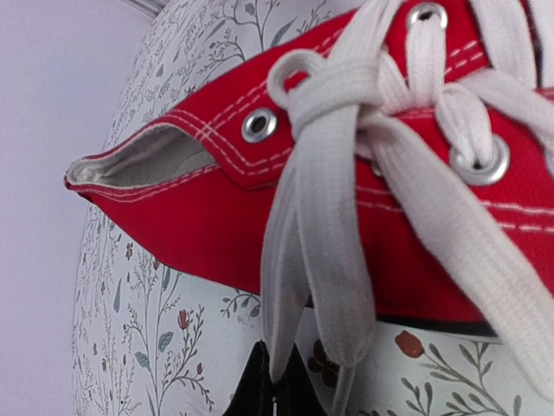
Along the camera's viewing axis, the spot at 167,86 is 27.5 centimeters out.
By my estimate, the spot at 415,66 is 4.6 centimeters from the camera.
The camera is separated from the spot at 295,240 by 5.3 centimeters.
Measured in 3D, the distance from the spot at 118,194 to the spot at 295,240 is 7.4 centimeters.
The spot at 156,216 sits 8.3 centimeters from the camera.
